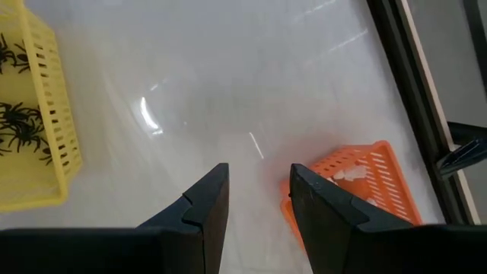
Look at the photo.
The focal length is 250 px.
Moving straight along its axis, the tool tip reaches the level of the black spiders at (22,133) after 11.3 cm.
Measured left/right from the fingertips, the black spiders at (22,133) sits 20.9 cm left.
